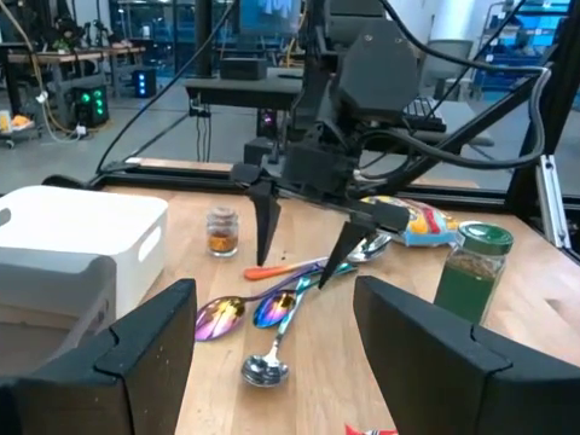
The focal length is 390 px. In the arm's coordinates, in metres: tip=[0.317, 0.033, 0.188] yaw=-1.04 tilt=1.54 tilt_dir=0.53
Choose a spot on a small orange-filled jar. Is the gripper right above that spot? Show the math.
Small orange-filled jar: pixel (224, 230)
Spot straight below the gripper: below the image
Gap right in the image ≈ -0.024 m
Gap up in the image ≈ 0.358 m
Image right, in the arm's axes = (cos(yaw), sin(yaw)) = (cos(-1.04), sin(-1.04)) = (0.506, -0.862)
Image up, in the arm's axes = (-sin(yaw), cos(yaw)) = (0.862, 0.506)
Move = gap right × image right + gap up × image up = -0.024 × (0.506, -0.862) + 0.358 × (0.862, 0.506) = (0.296, 0.202) m
Goal = tip + move = (0.317, 0.033) + (0.296, 0.202) = (0.613, 0.235) m
Distance to move = √(0.296² + 0.202²) = 0.358 m
Lined up (within 0.02 m)? 0.358 ≥ 0.02, so no
